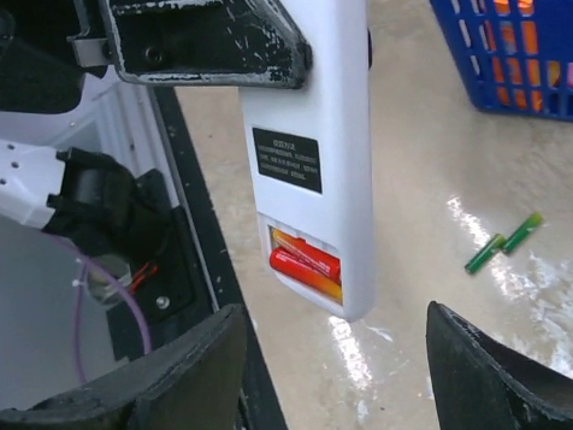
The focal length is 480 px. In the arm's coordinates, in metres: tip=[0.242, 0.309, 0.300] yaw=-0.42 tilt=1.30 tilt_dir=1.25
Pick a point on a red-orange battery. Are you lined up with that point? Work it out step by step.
Red-orange battery: at (301, 267)
Going straight down, the gripper lands at: (350, 324)
Gap right in the image ≈ -0.019 m
Gap up in the image ≈ 0.022 m
Image right, in the arm's axes = (cos(yaw), sin(yaw)) = (cos(-0.42), sin(-0.42)) = (0.913, -0.408)
Image up, in the arm's axes = (-sin(yaw), cos(yaw)) = (0.408, 0.913)
Move = gap right × image right + gap up × image up = -0.019 × (0.913, -0.408) + 0.022 × (0.408, 0.913) = (-0.008, 0.028) m
Goal = tip + move = (0.242, 0.309) + (-0.008, 0.028) = (0.234, 0.337) m
Length of the move = √((-0.008)² + 0.028²) = 0.029 m
Lined up (within 0.02 m)? 0.029 ≥ 0.02, so no
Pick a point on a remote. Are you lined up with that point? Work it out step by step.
Remote: at (312, 140)
Going straight down, the gripper lands at: (350, 324)
Gap right in the image ≈ 0.003 m
Gap up in the image ≈ 0.044 m
Image right, in the arm's axes = (cos(yaw), sin(yaw)) = (cos(-0.42), sin(-0.42)) = (0.913, -0.408)
Image up, in the arm's axes = (-sin(yaw), cos(yaw)) = (0.408, 0.913)
Move = gap right × image right + gap up × image up = 0.003 × (0.913, -0.408) + 0.044 × (0.408, 0.913) = (0.021, 0.039) m
Goal = tip + move = (0.242, 0.309) + (0.021, 0.039) = (0.263, 0.348) m
Length of the move = √(0.021² + 0.039²) = 0.044 m
Lined up (within 0.02 m)? 0.044 ≥ 0.02, so no
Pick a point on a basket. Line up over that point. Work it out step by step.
Basket: at (473, 21)
Going straight down, the gripper lands at: (350, 324)
Gap right in the image ≈ 0.057 m
Gap up in the image ≈ 0.255 m
Image right, in the arm's axes = (cos(yaw), sin(yaw)) = (cos(-0.42), sin(-0.42)) = (0.913, -0.408)
Image up, in the arm's axes = (-sin(yaw), cos(yaw)) = (0.408, 0.913)
Move = gap right × image right + gap up × image up = 0.057 × (0.913, -0.408) + 0.255 × (0.408, 0.913) = (0.156, 0.210) m
Goal = tip + move = (0.242, 0.309) + (0.156, 0.210) = (0.398, 0.519) m
Length of the move = √(0.156² + 0.210²) = 0.262 m
Lined up already (within 0.02 m)? 0.262 ≥ 0.02, so no
